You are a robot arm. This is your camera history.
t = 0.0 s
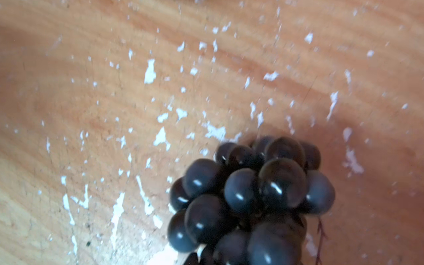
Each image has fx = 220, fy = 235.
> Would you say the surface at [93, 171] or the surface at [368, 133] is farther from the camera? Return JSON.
{"answer": "surface at [93, 171]"}
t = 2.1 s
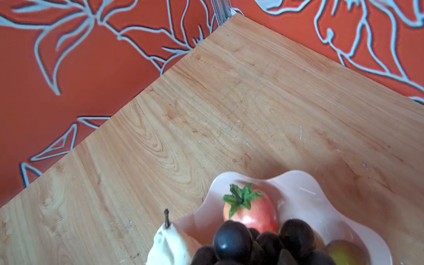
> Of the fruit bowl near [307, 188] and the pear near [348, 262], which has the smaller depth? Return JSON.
{"answer": "pear"}
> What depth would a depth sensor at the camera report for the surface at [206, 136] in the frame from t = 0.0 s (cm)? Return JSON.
{"answer_cm": 18.1}
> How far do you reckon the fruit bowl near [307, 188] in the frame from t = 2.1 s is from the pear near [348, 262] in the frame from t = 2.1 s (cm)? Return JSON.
{"answer_cm": 8.3}
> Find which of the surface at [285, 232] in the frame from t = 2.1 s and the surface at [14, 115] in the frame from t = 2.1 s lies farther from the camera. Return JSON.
{"answer": "surface at [14, 115] in the frame from t = 2.1 s"}
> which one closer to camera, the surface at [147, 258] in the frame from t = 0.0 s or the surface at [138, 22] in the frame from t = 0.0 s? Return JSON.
{"answer": "surface at [147, 258] in the frame from t = 0.0 s"}
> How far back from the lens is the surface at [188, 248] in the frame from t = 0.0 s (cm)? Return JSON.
{"answer_cm": 10.0}
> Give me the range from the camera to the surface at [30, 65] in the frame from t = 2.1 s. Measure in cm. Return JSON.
{"answer_cm": 44.2}
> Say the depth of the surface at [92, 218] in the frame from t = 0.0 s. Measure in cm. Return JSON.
{"answer_cm": 18.6}
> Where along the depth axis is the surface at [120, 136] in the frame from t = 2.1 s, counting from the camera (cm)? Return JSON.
{"answer_cm": 47.9}
